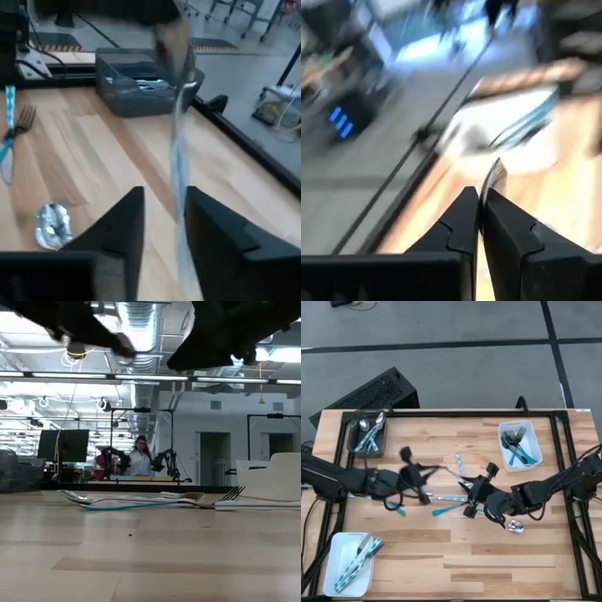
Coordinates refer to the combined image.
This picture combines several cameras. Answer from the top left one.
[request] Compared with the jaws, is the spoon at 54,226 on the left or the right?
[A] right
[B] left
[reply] [B] left
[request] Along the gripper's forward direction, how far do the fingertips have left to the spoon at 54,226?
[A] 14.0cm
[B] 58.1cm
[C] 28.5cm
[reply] [A] 14.0cm
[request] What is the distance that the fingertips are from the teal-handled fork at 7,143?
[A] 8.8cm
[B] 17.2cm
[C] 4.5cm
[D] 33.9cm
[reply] [D] 33.9cm
